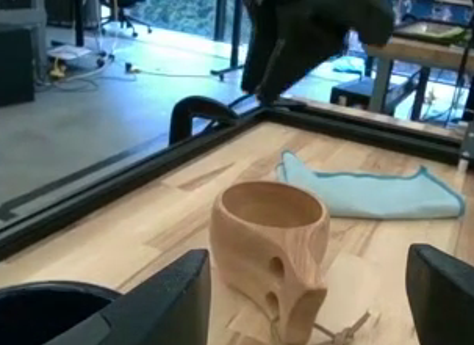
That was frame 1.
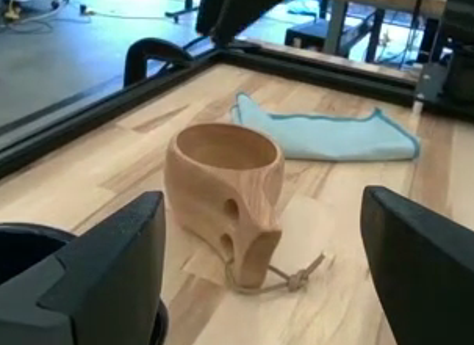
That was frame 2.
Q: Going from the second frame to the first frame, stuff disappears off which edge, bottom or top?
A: bottom
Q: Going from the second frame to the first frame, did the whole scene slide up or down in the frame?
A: down
